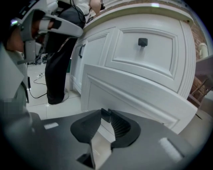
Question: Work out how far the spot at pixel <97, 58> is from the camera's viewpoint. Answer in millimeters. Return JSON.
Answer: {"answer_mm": 254}

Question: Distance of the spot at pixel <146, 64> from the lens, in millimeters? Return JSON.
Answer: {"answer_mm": 126}

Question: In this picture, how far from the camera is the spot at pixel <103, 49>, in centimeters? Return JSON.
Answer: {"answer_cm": 21.9}

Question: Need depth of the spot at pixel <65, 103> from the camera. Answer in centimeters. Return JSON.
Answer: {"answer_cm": 46.7}

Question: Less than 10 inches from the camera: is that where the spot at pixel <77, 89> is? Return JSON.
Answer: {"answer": false}

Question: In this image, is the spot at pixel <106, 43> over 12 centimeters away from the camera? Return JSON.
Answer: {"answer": true}

